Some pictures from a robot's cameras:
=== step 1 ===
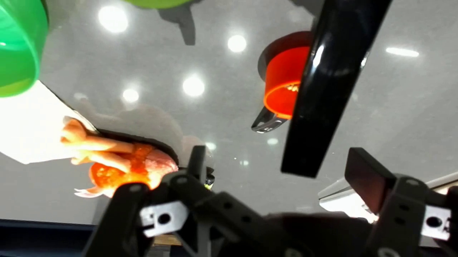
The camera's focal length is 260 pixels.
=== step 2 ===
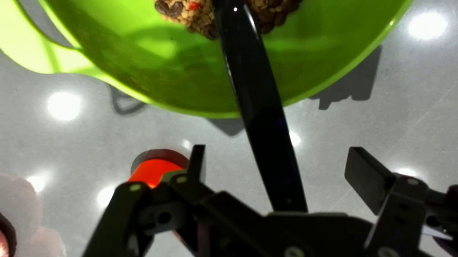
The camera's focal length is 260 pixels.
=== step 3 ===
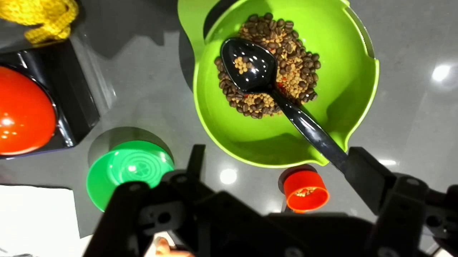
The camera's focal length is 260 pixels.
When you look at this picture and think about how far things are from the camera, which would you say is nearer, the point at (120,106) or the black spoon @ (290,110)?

black spoon @ (290,110)

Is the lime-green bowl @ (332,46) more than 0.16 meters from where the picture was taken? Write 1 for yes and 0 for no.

1

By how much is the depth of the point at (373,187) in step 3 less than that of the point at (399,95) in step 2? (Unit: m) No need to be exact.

0.09

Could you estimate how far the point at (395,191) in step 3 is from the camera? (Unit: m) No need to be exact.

0.11

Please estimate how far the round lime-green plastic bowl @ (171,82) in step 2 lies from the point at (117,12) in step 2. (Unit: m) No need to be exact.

0.06

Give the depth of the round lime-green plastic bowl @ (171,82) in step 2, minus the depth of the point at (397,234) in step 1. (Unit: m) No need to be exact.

0.09

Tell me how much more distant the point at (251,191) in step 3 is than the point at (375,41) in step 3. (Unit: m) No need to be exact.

0.08

